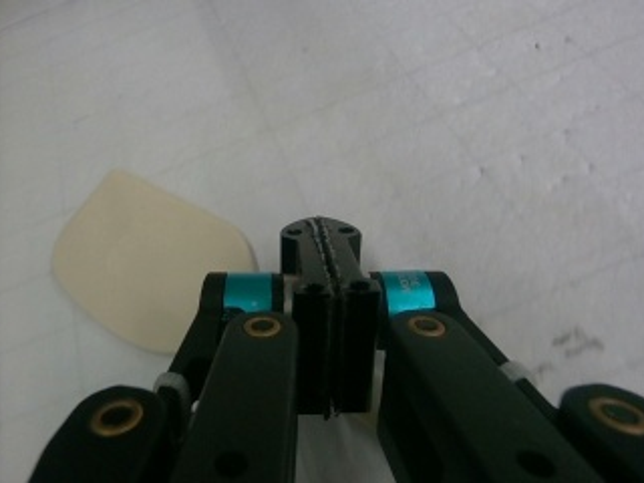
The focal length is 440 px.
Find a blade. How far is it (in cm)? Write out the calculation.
Location: (147, 262)
Edge pixels: (98, 321), (195, 205)
Span in pixels = sqrt((195 - 98)^2 + (321 - 205)^2) = 151 px
Physical span: about 4.3 cm
Depth = focal length * physical span / span in pixels = 440 * 4.3 / 151 = 12.5 cm
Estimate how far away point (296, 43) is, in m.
0.159
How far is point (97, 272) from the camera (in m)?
0.128
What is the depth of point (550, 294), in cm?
9.9
